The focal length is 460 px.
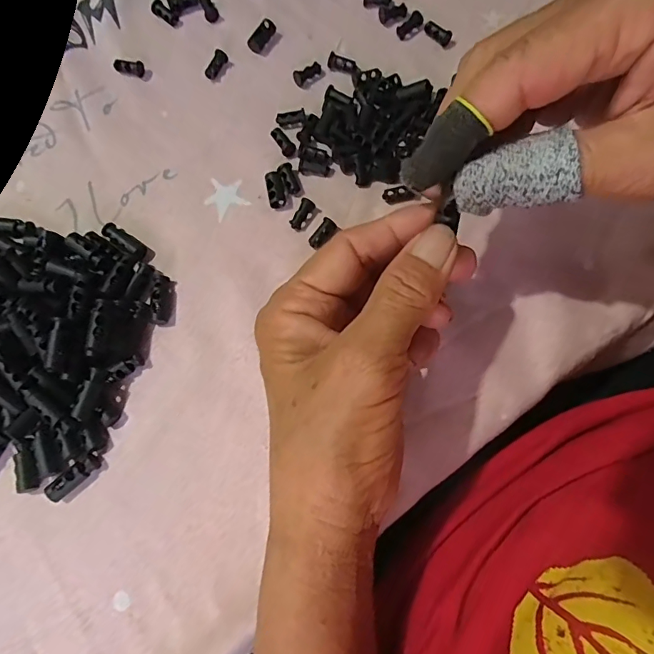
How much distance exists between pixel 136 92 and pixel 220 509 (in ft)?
0.779

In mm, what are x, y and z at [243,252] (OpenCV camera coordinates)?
(-44, -40, 245)

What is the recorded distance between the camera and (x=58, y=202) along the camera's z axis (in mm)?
254

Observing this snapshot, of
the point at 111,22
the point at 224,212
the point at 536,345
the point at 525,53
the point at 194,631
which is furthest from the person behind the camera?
the point at 111,22

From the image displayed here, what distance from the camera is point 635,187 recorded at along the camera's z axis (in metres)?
0.150

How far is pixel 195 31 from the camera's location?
0.914 ft

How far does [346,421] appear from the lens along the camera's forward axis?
151 millimetres

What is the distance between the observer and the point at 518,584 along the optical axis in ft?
0.587

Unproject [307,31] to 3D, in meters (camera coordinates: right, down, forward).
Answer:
(-0.012, -0.177, 0.276)

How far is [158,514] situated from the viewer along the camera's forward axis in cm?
21.4

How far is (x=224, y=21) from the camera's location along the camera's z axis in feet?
0.916

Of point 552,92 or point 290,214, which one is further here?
point 290,214

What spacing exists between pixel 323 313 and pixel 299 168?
11.2 centimetres

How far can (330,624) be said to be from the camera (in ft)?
0.526

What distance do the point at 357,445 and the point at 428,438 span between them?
79mm

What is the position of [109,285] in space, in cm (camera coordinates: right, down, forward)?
(-10.7, -2.1, 22.6)

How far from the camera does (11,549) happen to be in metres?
0.209

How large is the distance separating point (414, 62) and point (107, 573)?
1.034 feet

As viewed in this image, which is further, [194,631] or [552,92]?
[194,631]

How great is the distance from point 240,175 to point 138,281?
0.080m

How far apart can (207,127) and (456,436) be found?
0.217m

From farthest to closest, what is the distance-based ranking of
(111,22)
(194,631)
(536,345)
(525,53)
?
1. (111,22)
2. (536,345)
3. (194,631)
4. (525,53)

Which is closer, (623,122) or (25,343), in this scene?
(623,122)
